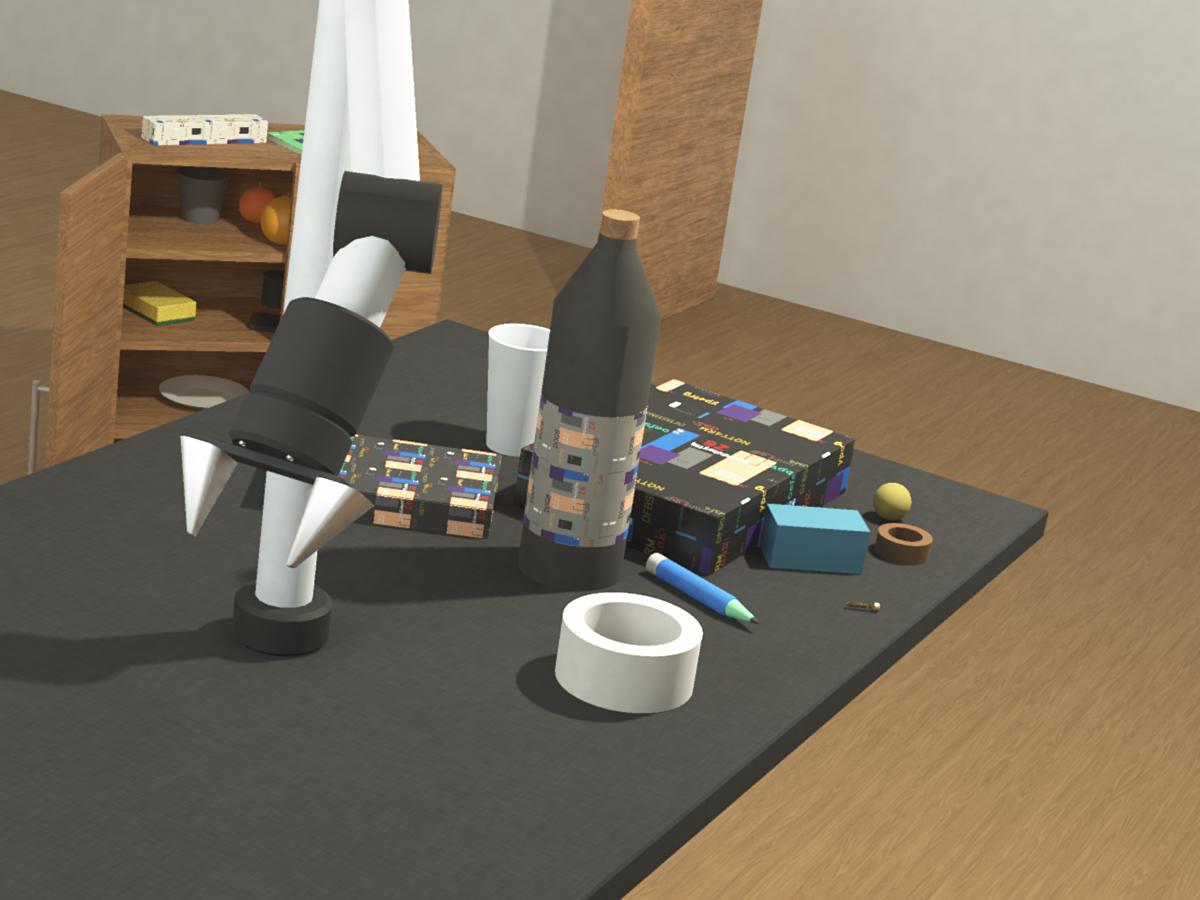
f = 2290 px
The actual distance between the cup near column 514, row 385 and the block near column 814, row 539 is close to 33 cm.
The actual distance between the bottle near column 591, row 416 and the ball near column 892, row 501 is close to 40 cm.
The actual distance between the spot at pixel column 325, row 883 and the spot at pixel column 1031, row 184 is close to 429 cm.
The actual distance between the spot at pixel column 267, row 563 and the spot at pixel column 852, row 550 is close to 55 cm.
